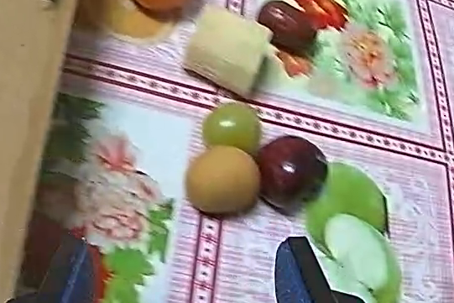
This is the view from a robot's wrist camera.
**Is the brown round fruit at pixel (222, 178) less wide than 6.9 cm? Answer yes or no.**
yes

**Someone wants to drag the cardboard tray at pixel (59, 37) to the brown round fruit at pixel (222, 178). Do they drag it right or left in the picture?**
right

**In this photo, which way must the brown round fruit at pixel (222, 178) travel vertically to reach the cardboard tray at pixel (59, 37): up or down?**
up

**Imagine someone sliding the dark plum over to the brown round fruit at pixel (222, 178). Right or left, in the image?**
left

